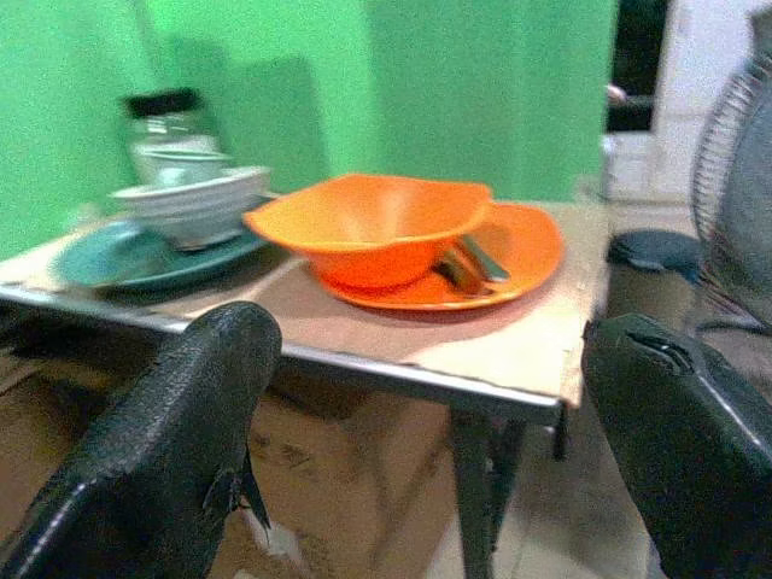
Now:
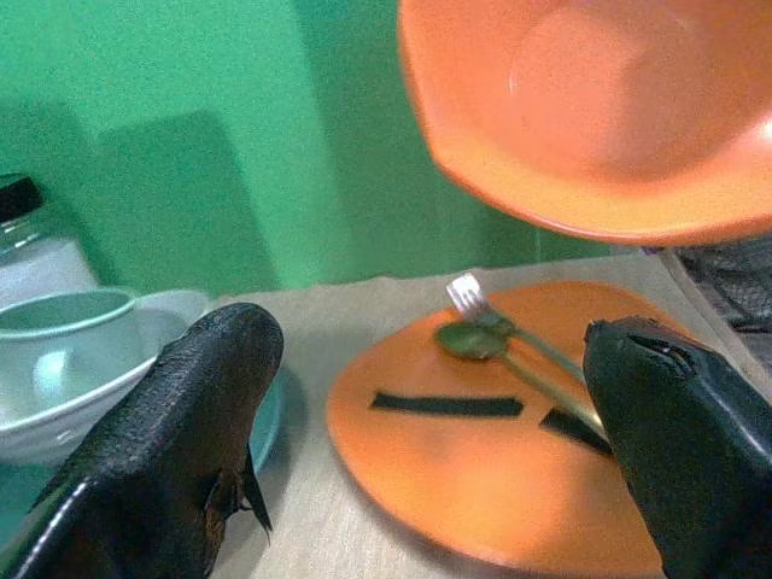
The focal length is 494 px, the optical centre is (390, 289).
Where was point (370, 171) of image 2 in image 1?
[398, 107]
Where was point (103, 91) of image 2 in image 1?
[241, 36]
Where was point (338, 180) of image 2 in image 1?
[376, 111]
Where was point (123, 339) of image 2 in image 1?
[210, 170]
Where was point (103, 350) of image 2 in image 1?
[197, 172]
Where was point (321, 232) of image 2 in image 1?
[362, 149]
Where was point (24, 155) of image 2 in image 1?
[193, 76]
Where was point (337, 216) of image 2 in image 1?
[374, 139]
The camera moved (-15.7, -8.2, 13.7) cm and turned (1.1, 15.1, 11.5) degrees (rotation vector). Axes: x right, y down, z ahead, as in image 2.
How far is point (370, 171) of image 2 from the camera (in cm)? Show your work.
Same point in image 1: (398, 107)
Lens distortion: small
With the camera's turn undone = (398, 107) rotated by (-1.1, -15.1, -11.5) degrees = (229, 126)
Disparity in x = 229 - 370 = -141 px
Pixels from centre = 229 - 390 = -161 px
Depth = (focal length * move right - pixels from centre * move ahead) / disparity = (494 * (-15.7) - (-161) * 13.7) / (-141) = (-7755.8 - (-2205.7)) / (-141) = -5550.1 / (-141) = 39.4 cm
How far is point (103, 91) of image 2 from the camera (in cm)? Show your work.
Same point in image 1: (241, 36)
Lens distortion: small
With the camera's turn undone = (241, 36) rotated by (-1.1, -15.1, -11.5) degrees = (30, 66)
Disparity in x = 30 - 103 = -73 px
Pixels from centre = 30 - 390 = -360 px
Depth = (focal length * move right - pixels from centre * move ahead) / disparity = (494 * (-15.7) - (-360) * 13.7) / (-73) = (-7755.8 - (-4932)) / (-73) = -2823.8 / (-73) = 38.7 cm
